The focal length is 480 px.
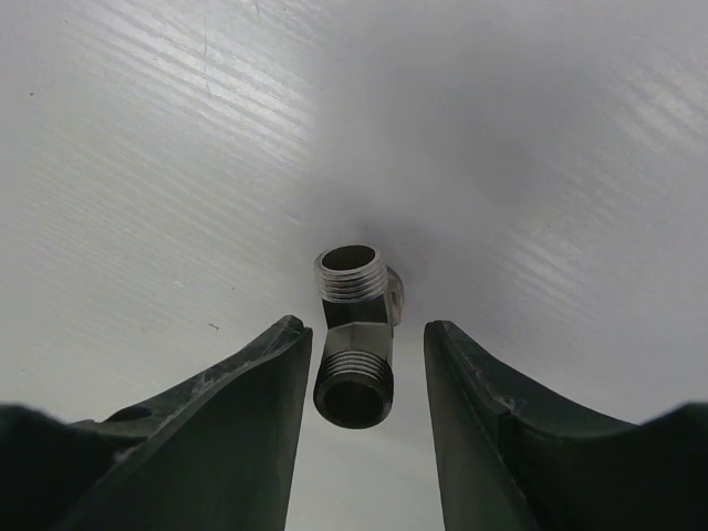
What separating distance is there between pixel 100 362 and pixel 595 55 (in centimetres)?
20.3

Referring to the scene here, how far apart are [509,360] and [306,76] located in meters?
0.120

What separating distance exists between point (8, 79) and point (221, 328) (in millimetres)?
100

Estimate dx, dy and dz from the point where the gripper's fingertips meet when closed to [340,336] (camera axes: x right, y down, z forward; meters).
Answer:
(-0.008, 0.002, -0.016)

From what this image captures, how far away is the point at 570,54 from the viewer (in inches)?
4.82

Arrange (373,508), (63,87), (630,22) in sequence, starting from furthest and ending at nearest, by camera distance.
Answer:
1. (373,508)
2. (63,87)
3. (630,22)

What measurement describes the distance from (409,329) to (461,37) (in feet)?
0.316

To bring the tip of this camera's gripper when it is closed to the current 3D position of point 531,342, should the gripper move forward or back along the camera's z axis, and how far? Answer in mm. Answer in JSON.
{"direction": "forward", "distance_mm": 20}

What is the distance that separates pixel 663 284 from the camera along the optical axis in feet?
0.503

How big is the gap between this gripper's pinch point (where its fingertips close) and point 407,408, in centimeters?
6.1

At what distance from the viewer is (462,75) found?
12.7cm

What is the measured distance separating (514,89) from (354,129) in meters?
0.046

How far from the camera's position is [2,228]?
0.546 ft

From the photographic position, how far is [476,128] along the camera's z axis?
0.440 ft

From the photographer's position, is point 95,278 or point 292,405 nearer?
point 292,405

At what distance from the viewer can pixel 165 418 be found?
67 millimetres

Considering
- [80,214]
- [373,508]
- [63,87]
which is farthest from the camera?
[373,508]

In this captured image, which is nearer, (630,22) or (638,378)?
(630,22)

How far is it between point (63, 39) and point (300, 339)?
10.5cm

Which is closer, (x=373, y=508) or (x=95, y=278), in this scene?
(x=95, y=278)

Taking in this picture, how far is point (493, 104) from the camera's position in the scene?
130 mm

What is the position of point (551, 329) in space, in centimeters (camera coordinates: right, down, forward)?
(7.0, 2.3, 16.6)

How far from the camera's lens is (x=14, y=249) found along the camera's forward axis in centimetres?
17.0

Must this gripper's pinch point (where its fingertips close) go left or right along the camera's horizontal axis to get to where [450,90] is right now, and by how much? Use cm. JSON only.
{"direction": "right", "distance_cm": 2.3}

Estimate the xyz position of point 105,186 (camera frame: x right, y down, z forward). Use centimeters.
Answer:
(-7.9, -2.5, 15.4)

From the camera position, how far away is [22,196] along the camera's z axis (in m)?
0.159

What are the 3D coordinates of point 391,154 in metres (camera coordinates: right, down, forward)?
(0.011, -0.033, 0.140)
